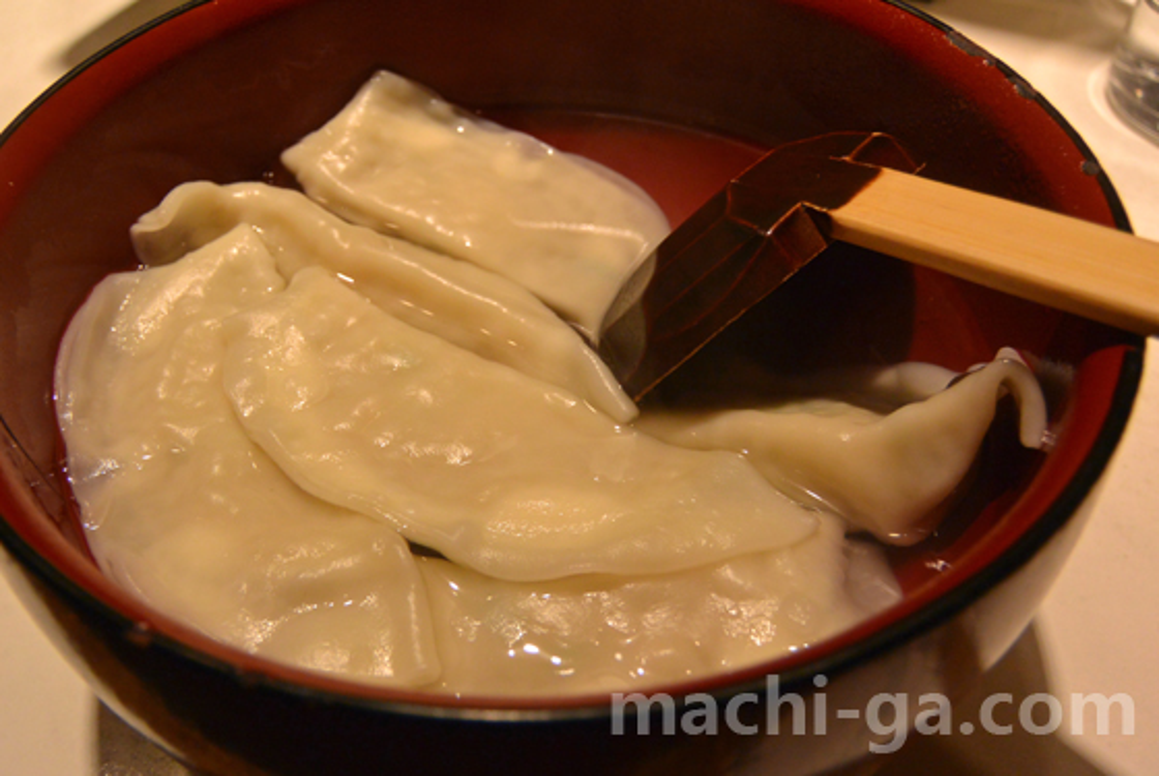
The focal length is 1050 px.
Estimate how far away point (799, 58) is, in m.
0.199
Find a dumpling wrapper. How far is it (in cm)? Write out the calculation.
Pixel: (481, 448)
Edge pixels: (228, 356), (791, 543)
Apparent span = sqrt((791 - 228)^2 + (543 - 356)^2) = 593 px
Actual span ≈ 9.0 cm
Distance from the camera = focal length * actual span / apparent span = 1050 * 9.0 / 593 = 15.9 cm
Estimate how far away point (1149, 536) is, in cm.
16.5
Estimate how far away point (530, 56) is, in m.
0.217
